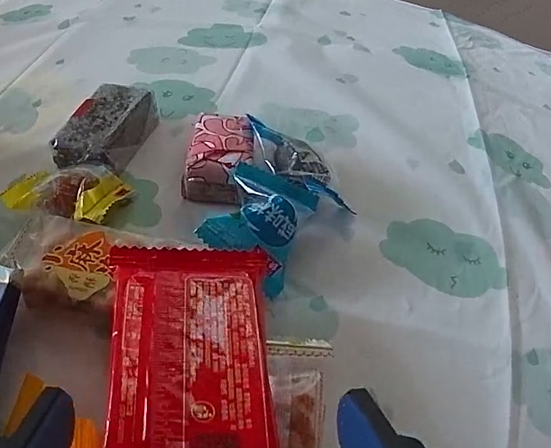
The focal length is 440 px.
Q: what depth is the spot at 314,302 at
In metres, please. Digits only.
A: 0.190
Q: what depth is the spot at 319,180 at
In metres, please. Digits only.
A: 0.205
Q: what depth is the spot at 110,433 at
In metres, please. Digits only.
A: 0.111
